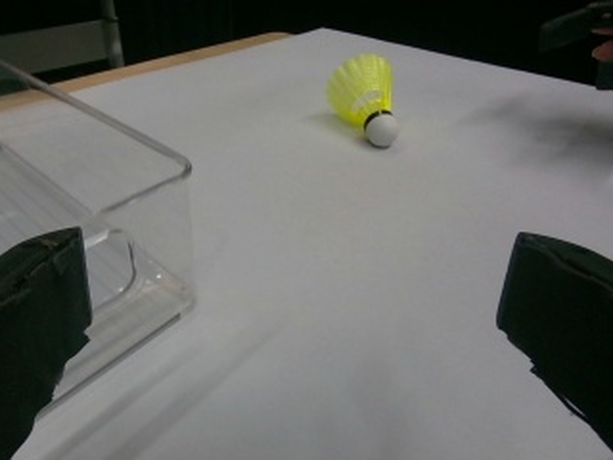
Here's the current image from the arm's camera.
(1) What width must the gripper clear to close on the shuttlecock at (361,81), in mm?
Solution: 53 millimetres
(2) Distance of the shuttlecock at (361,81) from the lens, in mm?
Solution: 366 millimetres
